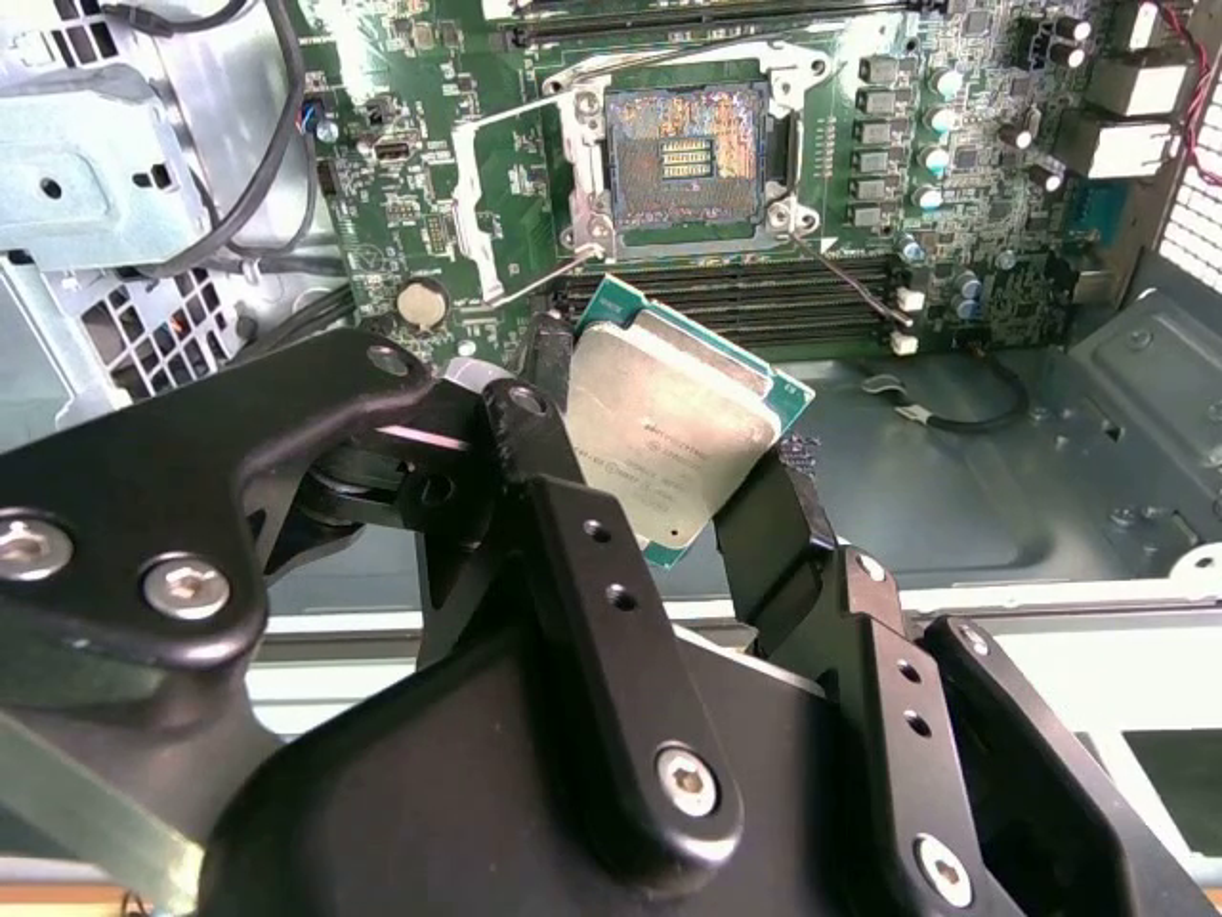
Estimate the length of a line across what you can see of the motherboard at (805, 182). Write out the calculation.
Actual size: about 30.4 cm
Opposite edges: (321, 182), (1129, 182)
Size in the image = 1129 - 321 = 808 px
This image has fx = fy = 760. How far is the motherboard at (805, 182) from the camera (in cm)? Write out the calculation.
Distance from the camera = focal length * actual size / size in the image = 760 * 30.4 / 808 = 28.6 cm
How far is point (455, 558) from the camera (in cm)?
11.3
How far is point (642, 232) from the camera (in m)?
0.302
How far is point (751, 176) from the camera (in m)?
0.288
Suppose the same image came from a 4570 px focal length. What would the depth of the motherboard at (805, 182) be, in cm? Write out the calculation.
Distance from the camera = focal length * actual size / size in the image = 4570 * 30.4 / 808 = 171.9 cm
